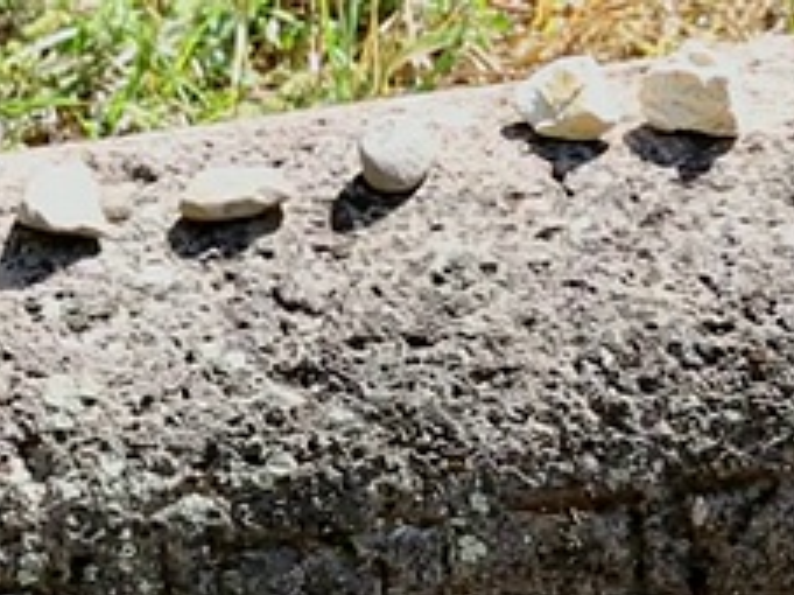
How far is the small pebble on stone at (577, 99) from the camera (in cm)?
239.6
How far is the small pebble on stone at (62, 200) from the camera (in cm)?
230.7
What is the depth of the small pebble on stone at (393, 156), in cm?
235.0
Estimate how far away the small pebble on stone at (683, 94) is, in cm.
238.1
